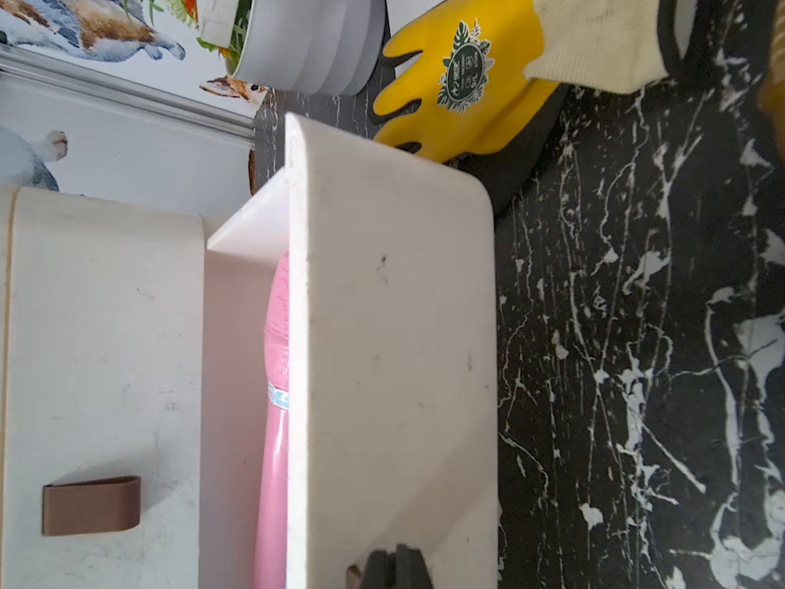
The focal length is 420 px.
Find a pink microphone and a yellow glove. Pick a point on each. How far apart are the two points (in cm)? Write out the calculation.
Pink microphone: at (273, 494), depth ≈ 23.1 cm
Yellow glove: at (480, 38), depth ≈ 23.2 cm
Offset in the image plane ≈ 26.2 cm
Depth offset = 23.2 − 23.1 = 0.1 cm
Straight-line distance = √(offset in the image plane² + depth offset²) = √(26.2² + 0.1²) = 26.2 cm
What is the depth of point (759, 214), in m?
0.148
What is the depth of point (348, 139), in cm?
12.4
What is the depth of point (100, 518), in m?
0.190
